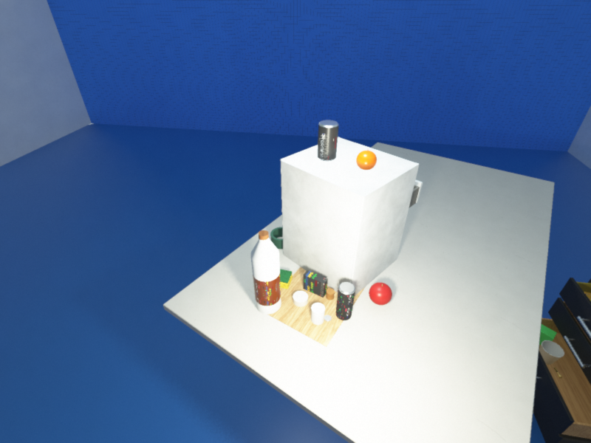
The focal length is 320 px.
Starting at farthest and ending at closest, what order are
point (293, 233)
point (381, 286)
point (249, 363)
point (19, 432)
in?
point (19, 432) → point (293, 233) → point (381, 286) → point (249, 363)

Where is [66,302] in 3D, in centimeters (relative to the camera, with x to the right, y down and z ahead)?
(-135.2, 47.8, 191.8)

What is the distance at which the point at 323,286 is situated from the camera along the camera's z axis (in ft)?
3.693

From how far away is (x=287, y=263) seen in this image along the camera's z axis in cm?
131.0

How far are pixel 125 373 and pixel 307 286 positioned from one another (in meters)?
1.063

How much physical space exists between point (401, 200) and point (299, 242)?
15.64 inches

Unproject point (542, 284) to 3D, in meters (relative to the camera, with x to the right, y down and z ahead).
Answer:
(0.927, 0.237, 1.216)

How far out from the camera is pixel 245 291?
1190 millimetres

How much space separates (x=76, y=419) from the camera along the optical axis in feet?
4.551

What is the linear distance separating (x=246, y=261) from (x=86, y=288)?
4.317ft

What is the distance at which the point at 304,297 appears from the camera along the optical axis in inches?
44.60

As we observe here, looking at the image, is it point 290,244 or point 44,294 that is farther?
point 44,294

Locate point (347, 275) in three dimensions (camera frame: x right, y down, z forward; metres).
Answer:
(0.177, 0.184, 1.099)

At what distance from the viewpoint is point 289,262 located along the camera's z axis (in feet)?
4.323

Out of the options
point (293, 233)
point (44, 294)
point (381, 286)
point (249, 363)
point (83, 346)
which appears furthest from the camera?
point (44, 294)

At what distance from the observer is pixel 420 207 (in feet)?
5.434

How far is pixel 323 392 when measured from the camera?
0.886m

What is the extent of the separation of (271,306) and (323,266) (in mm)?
237

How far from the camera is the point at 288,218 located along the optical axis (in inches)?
47.95

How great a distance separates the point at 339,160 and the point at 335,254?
320mm

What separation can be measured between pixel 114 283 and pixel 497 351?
6.706 ft

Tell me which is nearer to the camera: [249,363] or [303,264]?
[249,363]

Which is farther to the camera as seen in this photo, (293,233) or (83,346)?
(83,346)
